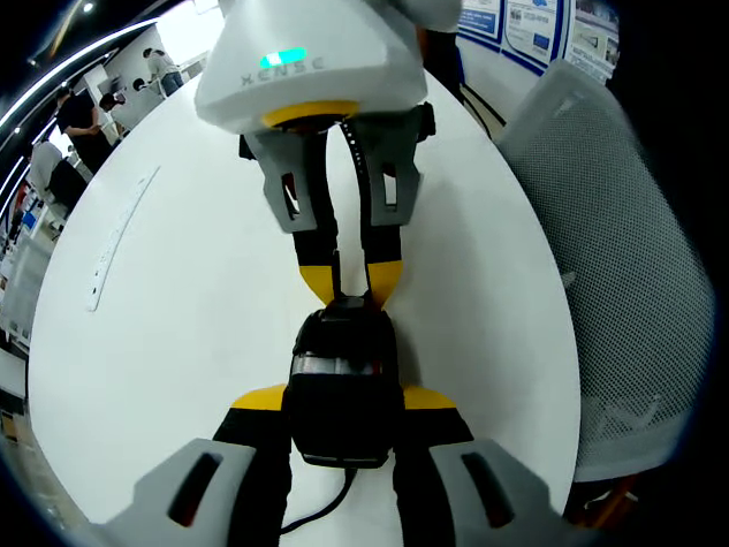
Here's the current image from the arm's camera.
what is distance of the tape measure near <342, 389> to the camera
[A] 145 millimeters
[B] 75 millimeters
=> [B]
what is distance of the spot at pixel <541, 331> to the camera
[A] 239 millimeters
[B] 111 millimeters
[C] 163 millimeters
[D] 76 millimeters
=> [C]
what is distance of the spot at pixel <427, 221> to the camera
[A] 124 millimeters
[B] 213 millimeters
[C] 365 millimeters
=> [B]
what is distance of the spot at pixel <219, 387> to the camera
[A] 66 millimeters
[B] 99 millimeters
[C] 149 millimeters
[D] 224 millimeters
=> [C]
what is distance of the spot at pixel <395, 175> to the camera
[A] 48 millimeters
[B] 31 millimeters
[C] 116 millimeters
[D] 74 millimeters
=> [C]
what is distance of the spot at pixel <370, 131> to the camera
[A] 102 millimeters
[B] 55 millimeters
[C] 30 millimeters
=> [A]
